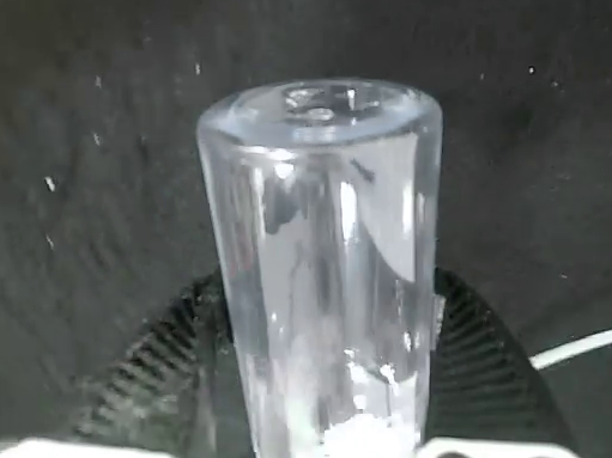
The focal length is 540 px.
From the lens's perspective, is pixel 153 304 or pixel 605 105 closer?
pixel 605 105

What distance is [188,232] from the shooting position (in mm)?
168

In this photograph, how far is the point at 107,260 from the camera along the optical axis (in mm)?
175

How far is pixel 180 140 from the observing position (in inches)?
6.01

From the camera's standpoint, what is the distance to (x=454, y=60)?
136 mm

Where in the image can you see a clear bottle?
(320, 282)

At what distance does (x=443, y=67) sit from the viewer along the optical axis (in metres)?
0.137

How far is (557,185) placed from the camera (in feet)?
0.497

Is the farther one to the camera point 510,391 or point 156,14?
point 156,14

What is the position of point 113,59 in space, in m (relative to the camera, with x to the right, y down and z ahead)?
(-0.050, -0.044, 0.143)

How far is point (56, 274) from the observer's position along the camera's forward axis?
0.591ft

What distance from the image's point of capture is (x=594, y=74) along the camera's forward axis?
135mm

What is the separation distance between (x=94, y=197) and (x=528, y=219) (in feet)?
0.422

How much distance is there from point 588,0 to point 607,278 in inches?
3.28

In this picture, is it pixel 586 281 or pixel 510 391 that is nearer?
pixel 510 391

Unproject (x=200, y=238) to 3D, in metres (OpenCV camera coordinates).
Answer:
(-0.033, 0.003, 0.169)

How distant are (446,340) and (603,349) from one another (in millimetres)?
104

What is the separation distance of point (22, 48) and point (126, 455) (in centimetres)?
11.3
